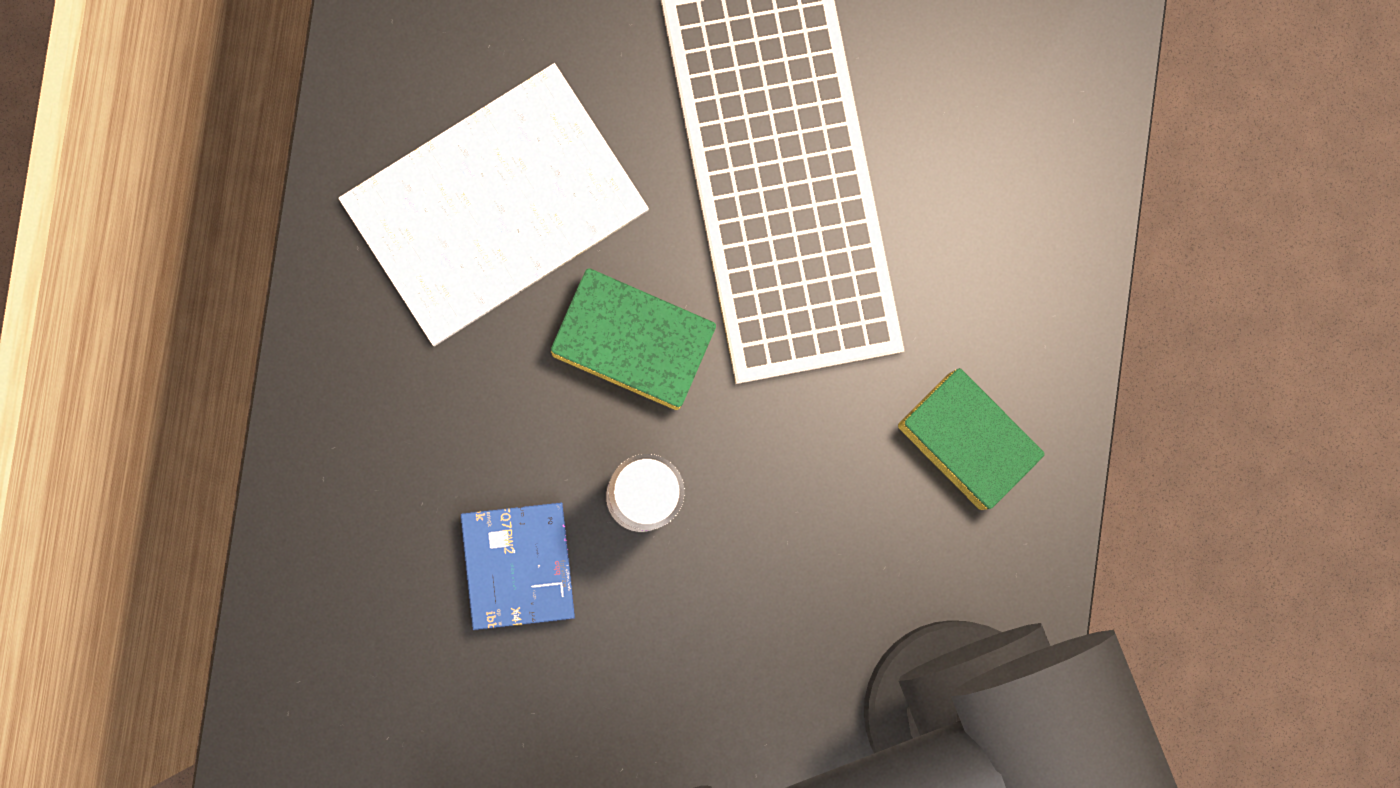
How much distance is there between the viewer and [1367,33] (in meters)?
2.654

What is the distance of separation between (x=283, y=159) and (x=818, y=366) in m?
0.999

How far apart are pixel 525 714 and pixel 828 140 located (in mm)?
491

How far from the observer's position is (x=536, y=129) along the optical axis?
1.752 meters

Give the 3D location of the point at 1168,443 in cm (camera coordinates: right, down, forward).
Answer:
(52.8, 5.6, 260.7)

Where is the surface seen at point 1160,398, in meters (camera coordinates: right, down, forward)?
(0.520, 0.005, 2.610)

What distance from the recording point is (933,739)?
1363 millimetres

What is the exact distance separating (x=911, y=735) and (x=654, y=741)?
19.3 cm

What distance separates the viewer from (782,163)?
1.759m

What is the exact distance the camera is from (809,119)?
1760 mm

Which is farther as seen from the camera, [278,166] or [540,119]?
[278,166]

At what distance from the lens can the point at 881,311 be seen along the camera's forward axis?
175.2 cm

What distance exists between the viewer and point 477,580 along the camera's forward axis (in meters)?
1.713

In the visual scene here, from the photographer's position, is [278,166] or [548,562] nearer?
[548,562]

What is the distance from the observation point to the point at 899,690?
67.49 inches

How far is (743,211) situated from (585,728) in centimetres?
40.7
